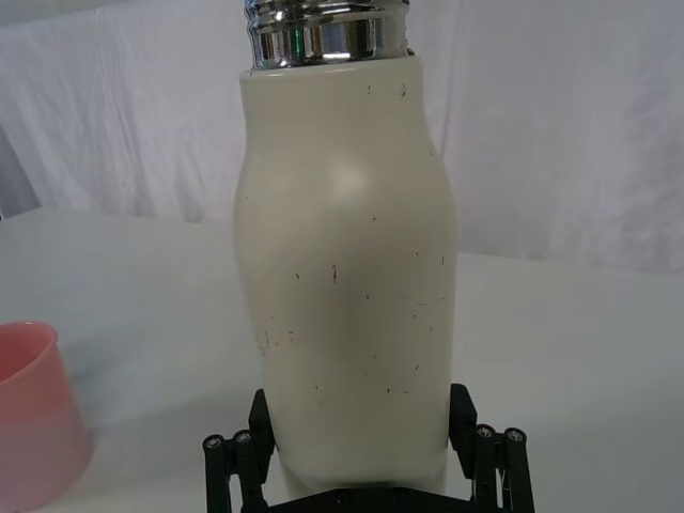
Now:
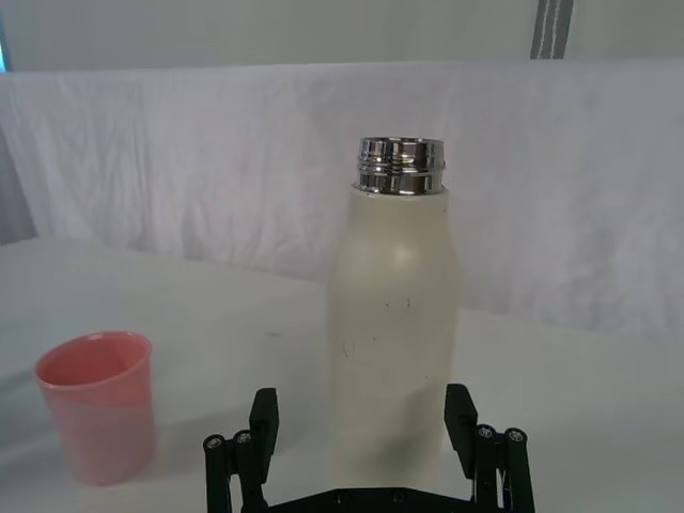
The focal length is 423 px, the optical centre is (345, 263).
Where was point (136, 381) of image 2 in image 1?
[27, 384]
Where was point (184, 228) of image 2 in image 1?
[177, 187]
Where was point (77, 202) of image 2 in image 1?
[70, 169]
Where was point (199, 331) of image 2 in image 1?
[176, 303]
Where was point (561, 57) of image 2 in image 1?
out of view
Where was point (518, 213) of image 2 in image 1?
[556, 133]
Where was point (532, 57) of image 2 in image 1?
out of view
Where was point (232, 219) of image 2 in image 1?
[224, 172]
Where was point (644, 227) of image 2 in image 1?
out of view
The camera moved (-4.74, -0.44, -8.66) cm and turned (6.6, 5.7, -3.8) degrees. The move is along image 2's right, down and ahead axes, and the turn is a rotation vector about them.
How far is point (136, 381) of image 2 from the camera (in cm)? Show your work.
Match in image 1: (27, 384)
Lens distortion: small
Without the rotation = (27, 384) rotated by (-6.6, -5.7, 3.8) degrees = (-70, 426)
Disparity in x = -70 - 136 = -206 px
Pixels from centre = -70 - 345 = -415 px
Depth = (focal length × move right - pixels from centre × move ahead) / disparity = (423 × (-4.74) - (-415) × (-8.66)) / (-206) = (-2005.02 - 3593.9) / (-206) = -5598.92 / (-206) = 27.2 cm
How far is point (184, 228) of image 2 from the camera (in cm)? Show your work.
Match in image 1: (177, 187)
Lens distortion: small
Without the rotation = (177, 187) rotated by (-6.6, -5.7, 3.8) degrees = (133, 222)
Disparity in x = 133 - 184 = -51 px
Pixels from centre = 133 - 345 = -212 px
Depth = (focal length × move right - pixels from centre × move ahead) / disparity = (423 × (-4.74) - (-212) × (-8.66)) / (-51) = (-2005.02 - 1835.92) / (-51) = -3840.94 / (-51) = 75.3 cm
